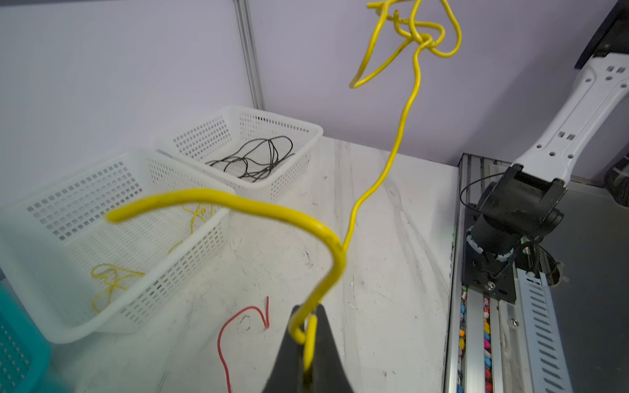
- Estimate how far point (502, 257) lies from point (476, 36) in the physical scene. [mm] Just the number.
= 444
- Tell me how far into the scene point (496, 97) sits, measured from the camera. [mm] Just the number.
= 533
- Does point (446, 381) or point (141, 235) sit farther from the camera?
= point (141, 235)
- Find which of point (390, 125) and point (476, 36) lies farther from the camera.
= point (390, 125)
